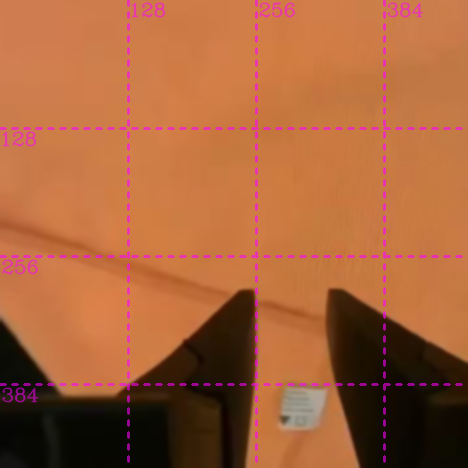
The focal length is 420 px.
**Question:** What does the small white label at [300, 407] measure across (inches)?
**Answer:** Around 0.8 inches, I'd say.

